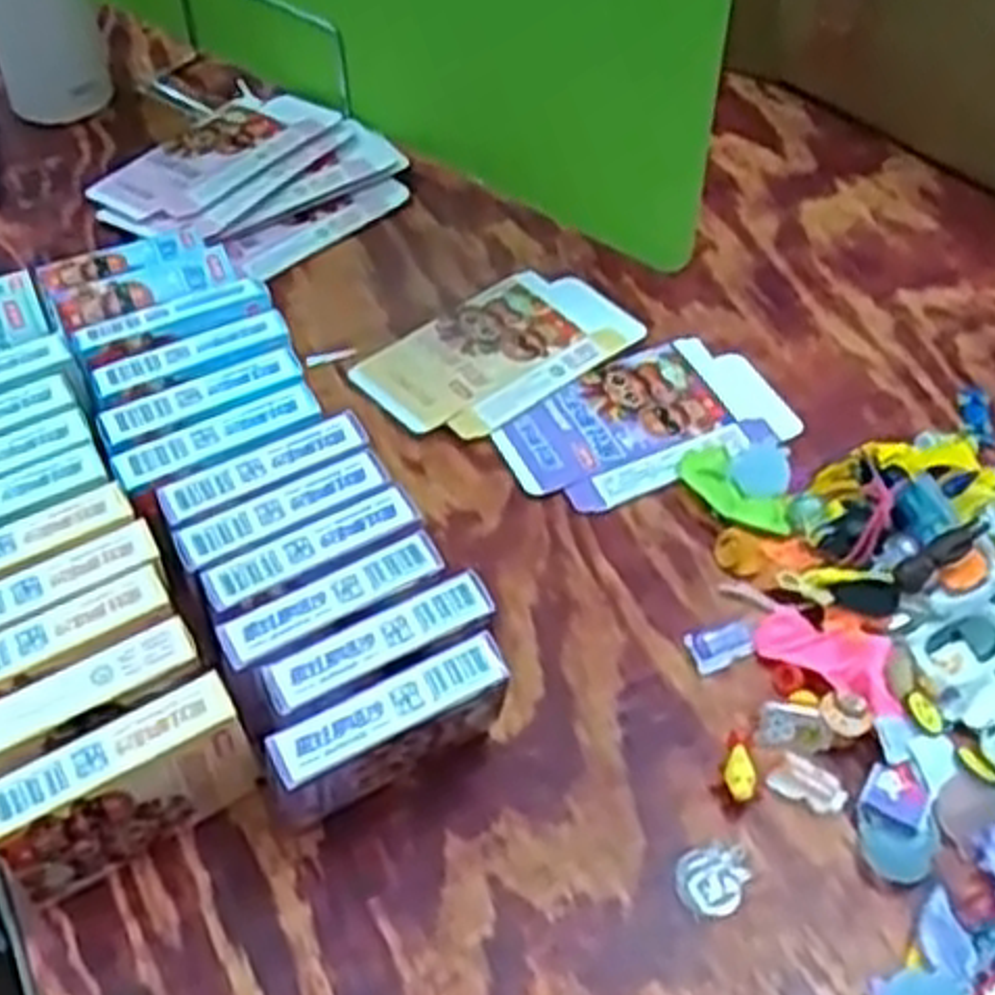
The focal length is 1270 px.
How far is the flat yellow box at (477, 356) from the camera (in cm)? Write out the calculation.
Opposite edges: (392, 417), (605, 295)
Physical size ≈ 13.4 cm
Apparent size = √((605 - 392)² + (417 - 295)²) = 245 px
Depth = focal length · physical size / apparent size = 1270 · 13.4 / 245 = 69.5 cm
